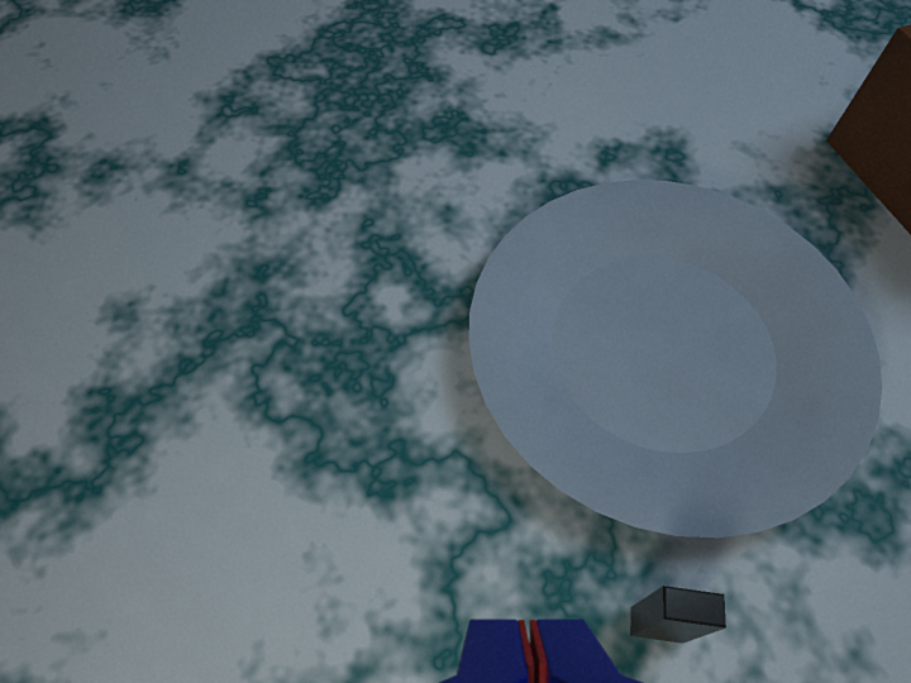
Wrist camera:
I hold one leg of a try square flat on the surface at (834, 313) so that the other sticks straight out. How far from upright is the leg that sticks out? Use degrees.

~18 deg

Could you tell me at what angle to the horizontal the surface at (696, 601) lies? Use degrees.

~0 deg

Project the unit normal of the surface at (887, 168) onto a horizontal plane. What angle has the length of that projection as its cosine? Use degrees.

~0 deg

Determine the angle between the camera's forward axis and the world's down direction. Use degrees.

~29 deg

